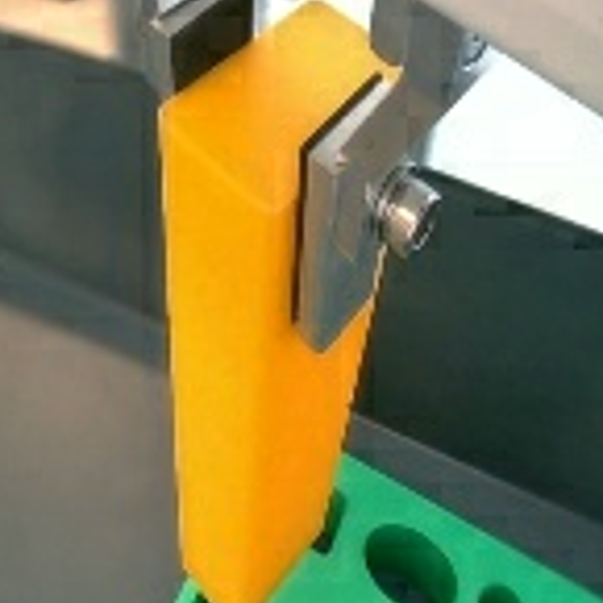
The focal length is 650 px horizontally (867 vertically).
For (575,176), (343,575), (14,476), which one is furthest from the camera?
(575,176)

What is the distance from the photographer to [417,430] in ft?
1.57

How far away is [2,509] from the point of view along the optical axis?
1.408 ft

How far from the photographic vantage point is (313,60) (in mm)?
137

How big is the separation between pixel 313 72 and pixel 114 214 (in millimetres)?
382

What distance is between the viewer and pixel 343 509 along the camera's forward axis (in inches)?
15.96

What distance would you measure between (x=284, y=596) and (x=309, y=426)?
0.708 ft

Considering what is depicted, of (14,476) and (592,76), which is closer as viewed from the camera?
(592,76)

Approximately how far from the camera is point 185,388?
164 mm

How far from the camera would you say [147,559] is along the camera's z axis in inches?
16.55

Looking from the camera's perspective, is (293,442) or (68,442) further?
(68,442)

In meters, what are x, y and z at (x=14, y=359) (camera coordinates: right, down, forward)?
(-0.228, 0.034, 0.493)

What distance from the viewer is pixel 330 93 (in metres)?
0.13

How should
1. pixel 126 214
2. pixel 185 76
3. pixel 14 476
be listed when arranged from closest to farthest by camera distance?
pixel 185 76 → pixel 14 476 → pixel 126 214

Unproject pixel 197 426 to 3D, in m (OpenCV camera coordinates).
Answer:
(-0.027, 0.025, 0.168)

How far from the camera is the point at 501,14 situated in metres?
0.08

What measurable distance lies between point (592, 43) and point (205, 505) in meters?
0.14

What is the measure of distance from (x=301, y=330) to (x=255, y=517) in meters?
0.05

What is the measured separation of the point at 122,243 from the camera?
0.50 metres

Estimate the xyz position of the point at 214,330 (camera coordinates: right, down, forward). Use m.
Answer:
(-0.020, 0.005, 0.144)

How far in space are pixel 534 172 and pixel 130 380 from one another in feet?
1.31

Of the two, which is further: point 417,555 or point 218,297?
point 417,555

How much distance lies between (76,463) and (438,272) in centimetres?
27.0
